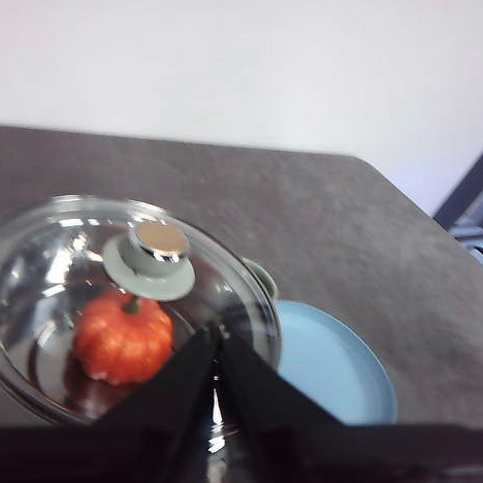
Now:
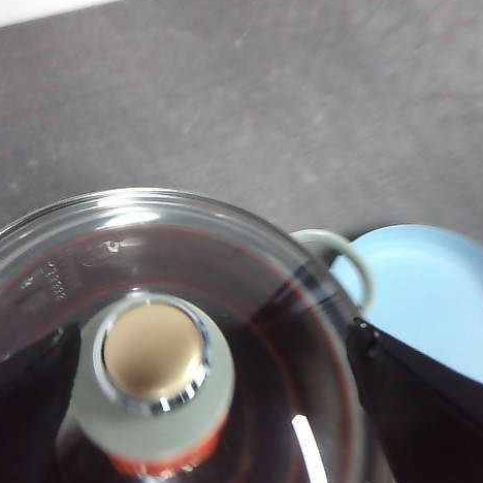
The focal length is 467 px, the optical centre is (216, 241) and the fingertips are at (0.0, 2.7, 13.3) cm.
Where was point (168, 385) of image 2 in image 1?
[163, 251]
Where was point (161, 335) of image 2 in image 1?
[163, 234]
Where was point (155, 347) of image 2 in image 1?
[159, 236]
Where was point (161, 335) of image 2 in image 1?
[163, 234]
